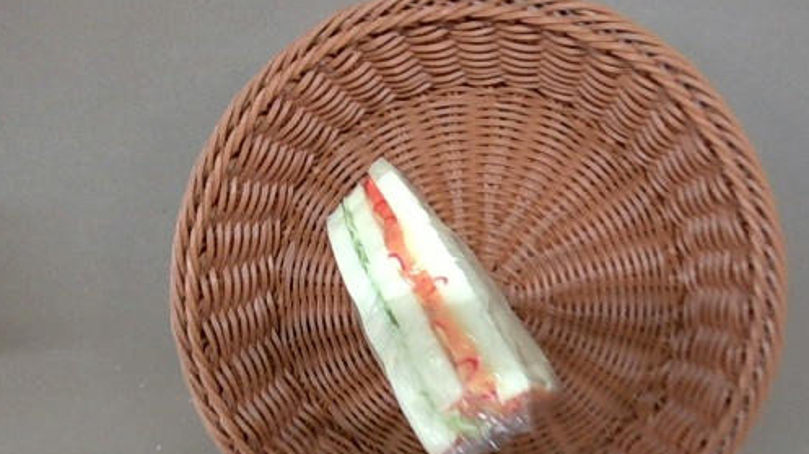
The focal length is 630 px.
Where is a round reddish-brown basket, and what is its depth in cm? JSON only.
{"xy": [567, 142], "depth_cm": 32.5}
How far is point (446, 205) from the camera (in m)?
0.332
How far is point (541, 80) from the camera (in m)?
0.314
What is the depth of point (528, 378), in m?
0.234
